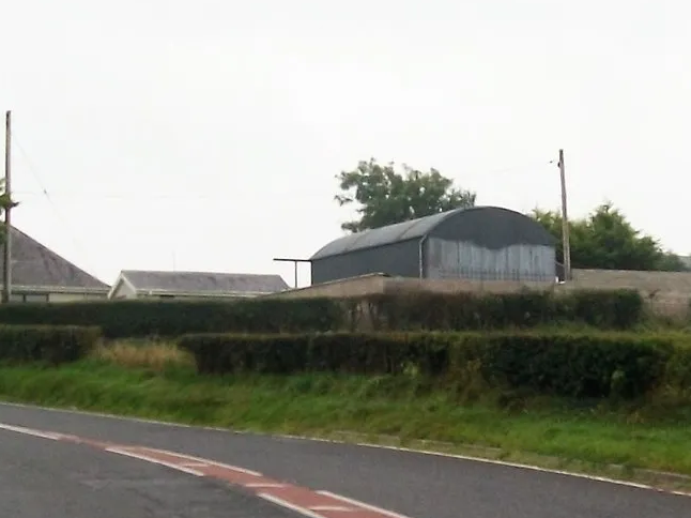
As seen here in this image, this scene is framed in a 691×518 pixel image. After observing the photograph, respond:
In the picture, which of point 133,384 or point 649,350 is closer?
point 649,350

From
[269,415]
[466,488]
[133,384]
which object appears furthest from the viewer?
[133,384]

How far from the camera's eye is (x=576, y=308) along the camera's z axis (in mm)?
40747

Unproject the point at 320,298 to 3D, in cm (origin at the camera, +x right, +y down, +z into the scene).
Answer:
(-67, 107, 4209)

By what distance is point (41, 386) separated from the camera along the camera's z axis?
131 ft

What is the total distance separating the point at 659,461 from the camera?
20.1 metres

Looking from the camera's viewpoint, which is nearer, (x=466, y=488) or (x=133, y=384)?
(x=466, y=488)

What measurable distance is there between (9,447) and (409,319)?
14.9 meters

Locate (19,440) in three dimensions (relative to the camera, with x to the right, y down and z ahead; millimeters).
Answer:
(-5602, 3138, 27093)

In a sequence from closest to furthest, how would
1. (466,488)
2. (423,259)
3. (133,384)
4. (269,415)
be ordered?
(466,488) → (269,415) → (133,384) → (423,259)

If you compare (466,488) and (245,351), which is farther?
(245,351)

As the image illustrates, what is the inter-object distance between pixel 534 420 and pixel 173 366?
14737 mm

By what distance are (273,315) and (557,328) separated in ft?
28.0

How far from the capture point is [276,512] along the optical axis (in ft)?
54.8

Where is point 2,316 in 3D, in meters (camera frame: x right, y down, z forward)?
(-11.48, 1.95, 53.01)

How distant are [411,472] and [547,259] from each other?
37.0 metres

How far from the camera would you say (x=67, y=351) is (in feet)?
137

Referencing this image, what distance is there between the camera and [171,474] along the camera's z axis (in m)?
21.0

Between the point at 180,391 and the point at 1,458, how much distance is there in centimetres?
1154

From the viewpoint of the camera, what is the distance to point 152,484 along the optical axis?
19.8 metres

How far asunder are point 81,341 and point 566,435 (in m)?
21.4

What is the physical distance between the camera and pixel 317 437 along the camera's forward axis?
28.3 meters

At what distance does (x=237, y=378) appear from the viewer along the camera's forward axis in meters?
35.2
